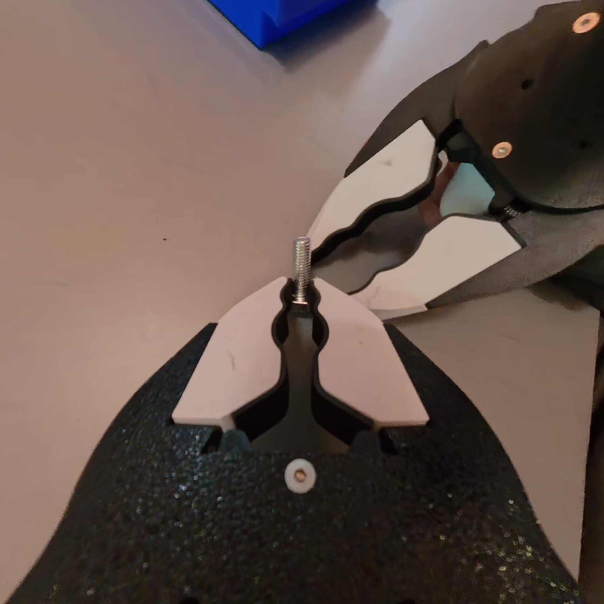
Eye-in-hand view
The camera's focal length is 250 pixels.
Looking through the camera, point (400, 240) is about 188 millimetres away.
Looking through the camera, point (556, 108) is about 89 millimetres away.
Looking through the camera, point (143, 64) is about 170 millimetres away.
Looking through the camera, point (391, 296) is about 121 millimetres away.
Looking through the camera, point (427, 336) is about 174 millimetres away.
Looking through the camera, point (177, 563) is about 39 millimetres away.
